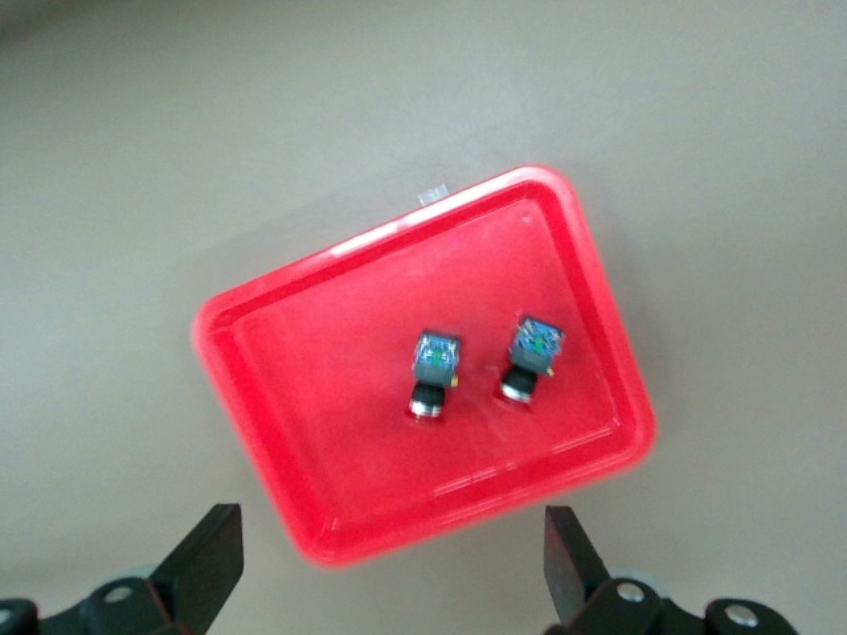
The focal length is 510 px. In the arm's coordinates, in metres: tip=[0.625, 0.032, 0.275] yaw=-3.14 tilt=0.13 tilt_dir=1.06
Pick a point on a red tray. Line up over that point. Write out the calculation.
Red tray: pixel (307, 347)
Where the gripper would land: (437, 325)
Error right in the image ≈ -0.117 m
Error up in the image ≈ -0.020 m
Image right, in the arm's axes = (cos(yaw), sin(yaw)) = (cos(-3.14), sin(-3.14)) = (-1.000, -0.002)
Image up, in the arm's axes = (-sin(yaw), cos(yaw)) = (0.002, -1.000)
Move = error right * image right + error up * image up = -0.117 * (-1.000, -0.002) + (-0.020) * (0.002, -1.000) = (0.117, 0.020) m
New position = tip + move = (0.625, 0.032) + (0.117, 0.020) = (0.742, 0.052) m
Distance to move = sqrt(0.117^2 + 0.020^2) = 0.119 m
Lined up already (within 0.02 m)? 0.119 >= 0.02, so no
